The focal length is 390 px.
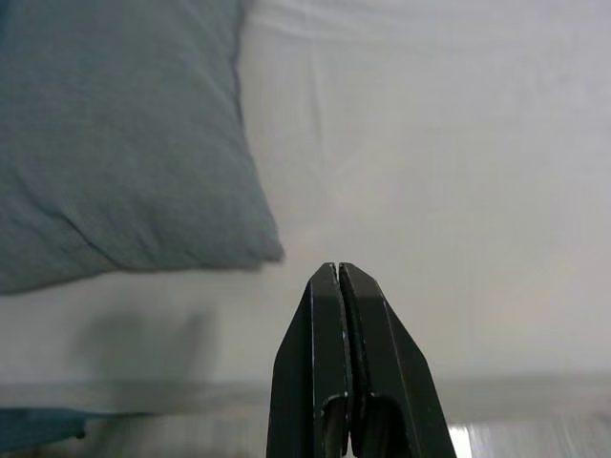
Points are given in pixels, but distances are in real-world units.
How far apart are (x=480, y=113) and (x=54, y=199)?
0.369 metres

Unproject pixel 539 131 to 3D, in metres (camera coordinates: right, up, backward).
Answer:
(0.218, 0.085, -0.354)

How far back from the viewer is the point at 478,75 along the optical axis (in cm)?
39.4

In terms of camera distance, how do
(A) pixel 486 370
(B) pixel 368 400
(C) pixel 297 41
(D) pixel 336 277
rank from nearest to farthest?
(B) pixel 368 400 < (D) pixel 336 277 < (A) pixel 486 370 < (C) pixel 297 41

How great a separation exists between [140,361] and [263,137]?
8.41 inches

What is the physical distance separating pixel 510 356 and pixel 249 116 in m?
0.296

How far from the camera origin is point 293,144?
1.171ft

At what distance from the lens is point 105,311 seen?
293 mm

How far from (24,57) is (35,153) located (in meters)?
0.095

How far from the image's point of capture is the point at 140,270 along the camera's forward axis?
30.1cm

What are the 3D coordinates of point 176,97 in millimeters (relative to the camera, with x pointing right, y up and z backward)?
(-97, 95, -292)

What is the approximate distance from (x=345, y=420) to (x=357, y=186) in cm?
27.5

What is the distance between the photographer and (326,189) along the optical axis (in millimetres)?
330

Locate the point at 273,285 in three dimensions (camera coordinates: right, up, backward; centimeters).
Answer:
(-2.3, -4.7, -29.1)

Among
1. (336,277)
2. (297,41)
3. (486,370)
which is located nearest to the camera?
(336,277)

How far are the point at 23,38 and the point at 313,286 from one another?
14.17 inches

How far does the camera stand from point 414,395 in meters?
0.067

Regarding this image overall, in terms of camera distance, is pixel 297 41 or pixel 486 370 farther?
pixel 297 41

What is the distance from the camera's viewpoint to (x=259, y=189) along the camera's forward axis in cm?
30.6

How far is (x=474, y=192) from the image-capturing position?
32.5 cm

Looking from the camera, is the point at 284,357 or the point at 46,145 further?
the point at 46,145

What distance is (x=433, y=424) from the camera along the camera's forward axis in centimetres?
6.3

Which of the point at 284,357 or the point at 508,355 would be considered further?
the point at 508,355
